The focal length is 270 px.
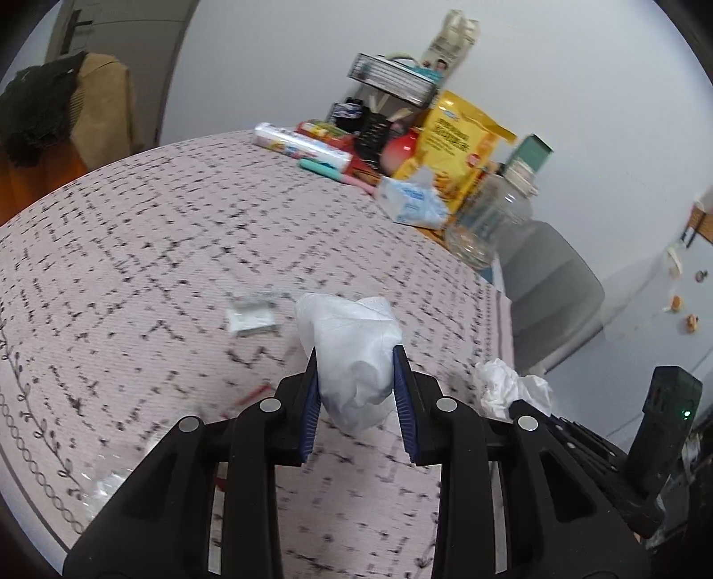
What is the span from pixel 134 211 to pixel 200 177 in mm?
122

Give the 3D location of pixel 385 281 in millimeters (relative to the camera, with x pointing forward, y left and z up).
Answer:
(354, -38, 5)

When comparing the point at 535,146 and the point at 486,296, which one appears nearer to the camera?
the point at 486,296

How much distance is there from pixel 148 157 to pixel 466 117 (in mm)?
659

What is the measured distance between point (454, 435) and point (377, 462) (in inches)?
6.41

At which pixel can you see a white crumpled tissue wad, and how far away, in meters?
[352, 348], 0.119 meters

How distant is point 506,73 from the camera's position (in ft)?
1.92

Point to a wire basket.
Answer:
[392,80]

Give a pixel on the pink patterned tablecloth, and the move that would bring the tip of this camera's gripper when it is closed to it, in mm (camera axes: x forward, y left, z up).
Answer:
(134, 250), offset (77, 223, 70)

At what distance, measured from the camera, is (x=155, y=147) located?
1.29 m

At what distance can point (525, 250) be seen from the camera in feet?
2.53

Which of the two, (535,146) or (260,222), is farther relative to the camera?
(535,146)

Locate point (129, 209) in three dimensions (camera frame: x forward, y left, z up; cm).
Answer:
(23.4, 26.9, 9.0)

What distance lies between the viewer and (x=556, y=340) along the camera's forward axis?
0.54 metres

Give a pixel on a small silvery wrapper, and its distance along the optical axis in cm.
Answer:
[252, 316], 22.2 cm

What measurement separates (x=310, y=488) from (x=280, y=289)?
18.6cm

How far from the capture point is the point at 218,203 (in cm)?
31.0

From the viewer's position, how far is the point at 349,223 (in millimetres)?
412

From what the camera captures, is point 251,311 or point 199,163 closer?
point 251,311

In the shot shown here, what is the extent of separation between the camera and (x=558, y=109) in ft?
1.86

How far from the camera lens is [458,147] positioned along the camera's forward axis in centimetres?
55.7
